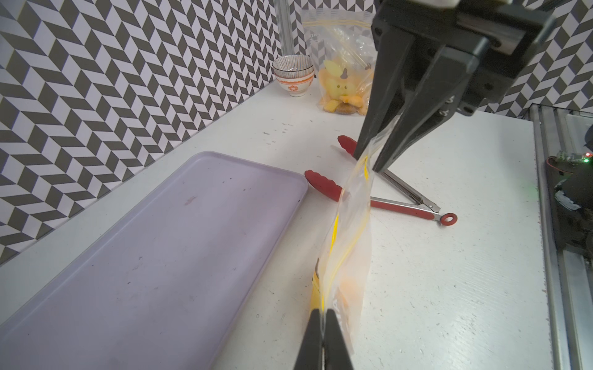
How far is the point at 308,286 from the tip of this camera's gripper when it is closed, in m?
0.181

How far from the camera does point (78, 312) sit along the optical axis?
0.263 m

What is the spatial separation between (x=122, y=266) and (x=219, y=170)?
0.202 m

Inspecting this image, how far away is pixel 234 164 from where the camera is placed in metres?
0.420

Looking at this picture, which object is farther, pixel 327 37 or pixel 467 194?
pixel 327 37

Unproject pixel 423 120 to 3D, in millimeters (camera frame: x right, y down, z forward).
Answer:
(74, -44, 133)

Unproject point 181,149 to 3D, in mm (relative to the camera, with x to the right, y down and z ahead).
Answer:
(-294, -96, 479)

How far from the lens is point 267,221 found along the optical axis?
327 millimetres

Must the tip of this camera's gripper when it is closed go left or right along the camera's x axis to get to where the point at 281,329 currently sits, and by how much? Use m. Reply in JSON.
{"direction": "left", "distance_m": 0.031}

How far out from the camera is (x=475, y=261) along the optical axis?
0.889ft

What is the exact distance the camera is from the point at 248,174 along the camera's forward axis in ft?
1.301

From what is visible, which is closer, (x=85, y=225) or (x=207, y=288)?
(x=207, y=288)

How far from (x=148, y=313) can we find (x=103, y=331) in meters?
0.051

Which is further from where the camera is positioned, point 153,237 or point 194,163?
point 194,163

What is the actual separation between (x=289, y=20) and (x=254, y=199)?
0.632 metres

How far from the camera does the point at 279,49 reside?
2.392 ft

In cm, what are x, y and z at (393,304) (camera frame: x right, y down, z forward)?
(10.1, 12.3, 24.6)

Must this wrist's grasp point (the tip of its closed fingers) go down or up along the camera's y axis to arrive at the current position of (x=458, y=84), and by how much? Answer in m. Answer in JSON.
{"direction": "up", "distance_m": 0.108}

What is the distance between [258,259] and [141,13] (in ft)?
1.606

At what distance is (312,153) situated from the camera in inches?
16.67

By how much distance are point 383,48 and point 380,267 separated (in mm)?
231

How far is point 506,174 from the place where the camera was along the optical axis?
357 mm

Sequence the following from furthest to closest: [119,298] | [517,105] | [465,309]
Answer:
[517,105]
[119,298]
[465,309]

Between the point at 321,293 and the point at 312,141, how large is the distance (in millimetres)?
396

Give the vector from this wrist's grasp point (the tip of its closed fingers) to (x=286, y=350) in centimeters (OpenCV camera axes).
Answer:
(-2.4, 11.0, 13.0)

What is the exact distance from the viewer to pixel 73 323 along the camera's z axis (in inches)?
10.04

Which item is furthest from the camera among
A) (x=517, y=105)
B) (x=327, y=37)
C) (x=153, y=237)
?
(x=517, y=105)
